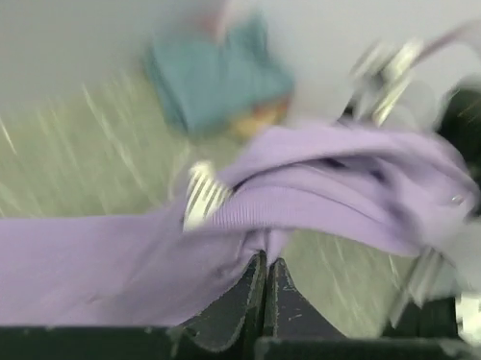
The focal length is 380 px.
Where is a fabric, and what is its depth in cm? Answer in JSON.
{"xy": [208, 82], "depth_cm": 74.5}
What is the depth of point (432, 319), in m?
0.608
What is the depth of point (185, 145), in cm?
72.1
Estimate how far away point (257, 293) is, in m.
0.103
